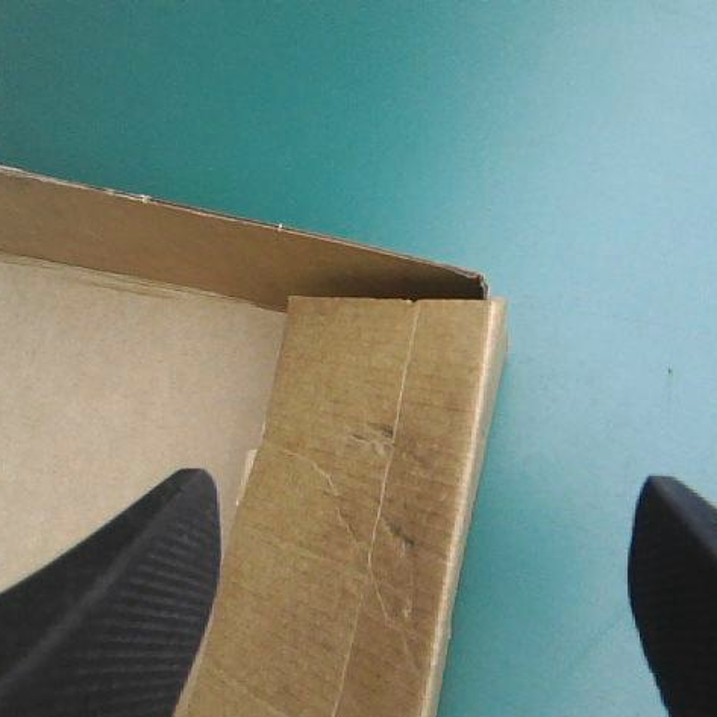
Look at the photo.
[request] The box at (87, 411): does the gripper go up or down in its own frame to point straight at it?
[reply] Down.
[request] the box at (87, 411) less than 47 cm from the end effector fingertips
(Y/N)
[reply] Y.
